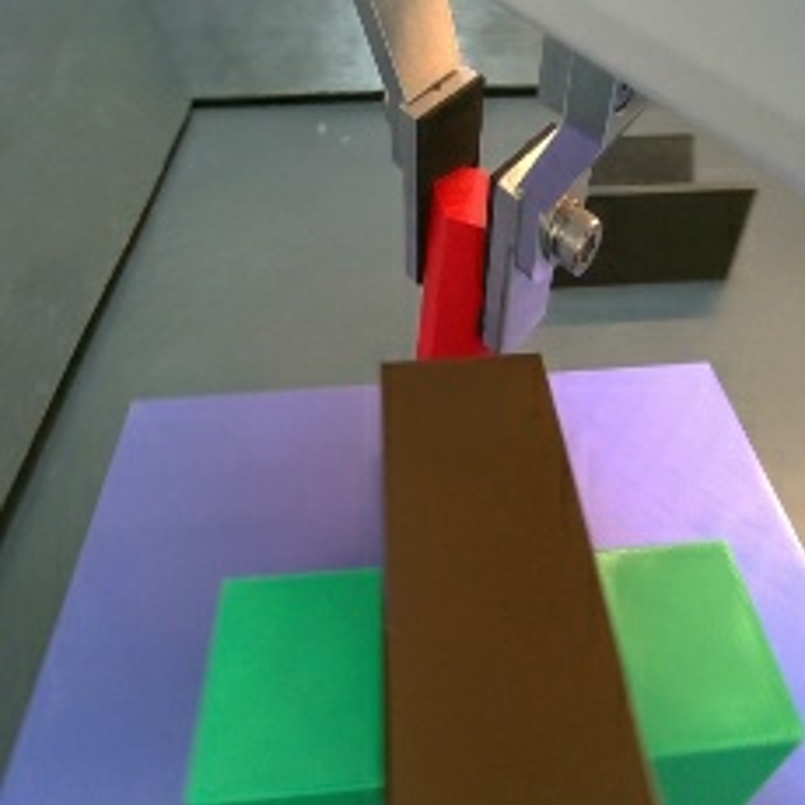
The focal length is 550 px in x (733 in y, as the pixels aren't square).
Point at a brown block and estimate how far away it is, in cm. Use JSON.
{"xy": [512, 715], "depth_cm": 6.7}
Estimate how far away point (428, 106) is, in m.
0.13
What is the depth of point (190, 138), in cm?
46.2
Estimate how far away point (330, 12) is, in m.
0.49
